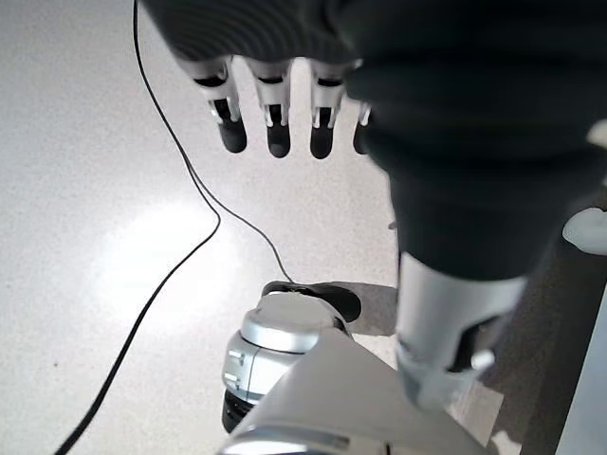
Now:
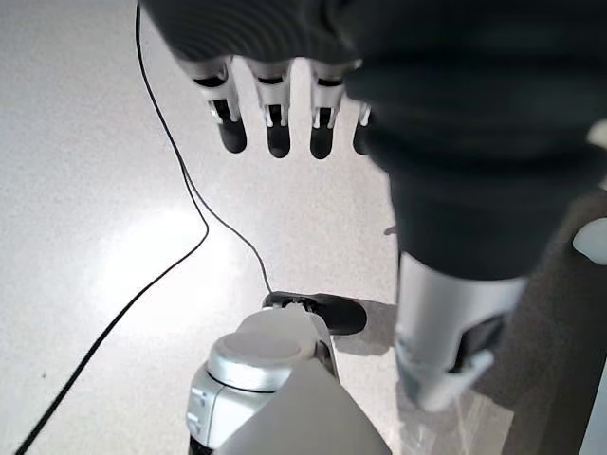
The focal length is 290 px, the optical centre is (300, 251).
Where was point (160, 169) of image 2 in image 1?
[161, 165]
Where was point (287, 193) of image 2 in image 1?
[285, 187]
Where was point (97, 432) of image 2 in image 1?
[107, 416]
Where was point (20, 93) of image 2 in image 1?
[23, 92]
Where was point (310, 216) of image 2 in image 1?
[307, 209]
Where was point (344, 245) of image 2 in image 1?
[340, 237]
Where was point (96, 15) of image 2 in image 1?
[94, 13]
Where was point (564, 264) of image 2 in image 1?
[554, 254]
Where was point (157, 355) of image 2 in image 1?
[163, 344]
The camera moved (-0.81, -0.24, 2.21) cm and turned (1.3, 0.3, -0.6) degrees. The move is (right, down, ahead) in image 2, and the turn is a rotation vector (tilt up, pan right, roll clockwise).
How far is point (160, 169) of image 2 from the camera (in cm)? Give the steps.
Match in image 1: (161, 165)
Lens distortion: small
Corrected for the turn = (161, 165) rotated by (-1.3, -0.3, 0.6) degrees = (161, 170)
Parallax in x = 161 - 160 = 1 px, too small to triangulate
Estimated depth ≈ 65.5 cm
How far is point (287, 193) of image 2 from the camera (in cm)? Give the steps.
Match in image 1: (285, 187)
Lens distortion: small
Corrected for the turn = (285, 187) rotated by (-1.3, -0.3, 0.6) degrees = (284, 194)
Parallax in x = 284 - 287 = -3 px, too small to triangulate
Estimated depth ≈ 64.1 cm
